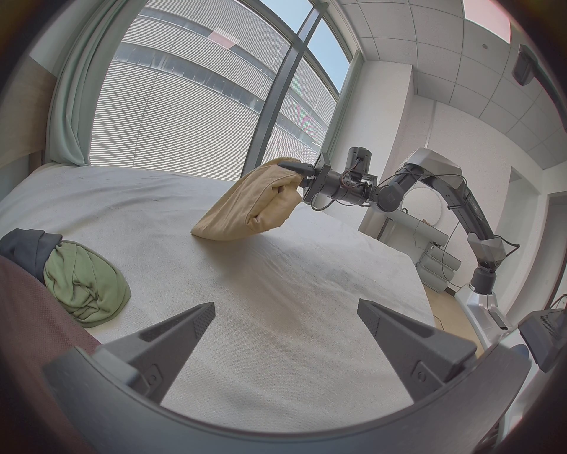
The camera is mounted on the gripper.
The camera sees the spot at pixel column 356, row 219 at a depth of 1918 mm.
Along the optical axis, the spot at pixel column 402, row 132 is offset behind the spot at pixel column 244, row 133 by 450 mm.
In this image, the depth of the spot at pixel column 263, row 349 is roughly 156 mm.
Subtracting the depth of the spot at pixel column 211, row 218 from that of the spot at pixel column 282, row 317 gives -105 mm.
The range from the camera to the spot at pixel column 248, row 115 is 1169 mm.
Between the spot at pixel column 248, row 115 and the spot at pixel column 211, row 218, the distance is 1313 mm.
